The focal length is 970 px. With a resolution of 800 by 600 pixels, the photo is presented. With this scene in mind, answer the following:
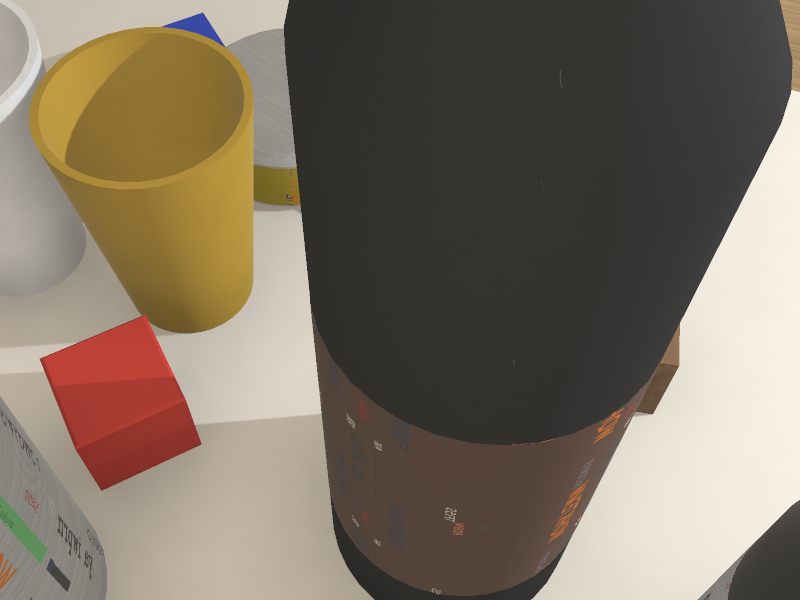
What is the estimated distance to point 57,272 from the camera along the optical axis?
0.409 metres

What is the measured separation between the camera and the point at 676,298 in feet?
0.594

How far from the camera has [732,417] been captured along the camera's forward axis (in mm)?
389

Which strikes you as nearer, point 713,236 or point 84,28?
point 713,236

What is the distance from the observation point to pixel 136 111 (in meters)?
0.370

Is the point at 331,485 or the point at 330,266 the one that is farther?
the point at 331,485

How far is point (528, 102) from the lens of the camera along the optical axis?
0.137m

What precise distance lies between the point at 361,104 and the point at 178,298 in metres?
0.242

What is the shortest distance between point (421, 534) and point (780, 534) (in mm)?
95

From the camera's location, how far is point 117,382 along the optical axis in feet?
1.135

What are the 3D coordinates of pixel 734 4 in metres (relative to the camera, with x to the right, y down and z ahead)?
(0.048, -0.042, 0.139)

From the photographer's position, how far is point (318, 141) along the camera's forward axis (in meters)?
0.160

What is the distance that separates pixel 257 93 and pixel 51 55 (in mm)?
131

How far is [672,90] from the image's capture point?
0.455ft

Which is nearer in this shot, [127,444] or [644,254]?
[644,254]

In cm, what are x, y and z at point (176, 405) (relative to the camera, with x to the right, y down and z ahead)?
(-7.9, 3.7, 34.4)

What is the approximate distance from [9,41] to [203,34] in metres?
0.126

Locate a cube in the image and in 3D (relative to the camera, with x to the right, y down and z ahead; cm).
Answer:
(121, 402), at (-9.8, 3.6, 34.2)
